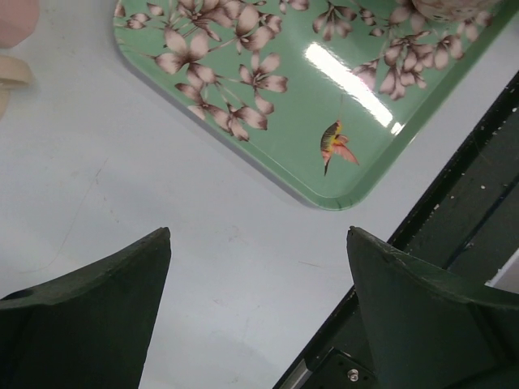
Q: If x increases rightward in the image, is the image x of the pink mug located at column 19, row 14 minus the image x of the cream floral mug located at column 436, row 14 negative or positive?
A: Negative
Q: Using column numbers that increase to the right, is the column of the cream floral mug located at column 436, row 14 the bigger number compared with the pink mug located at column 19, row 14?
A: Yes
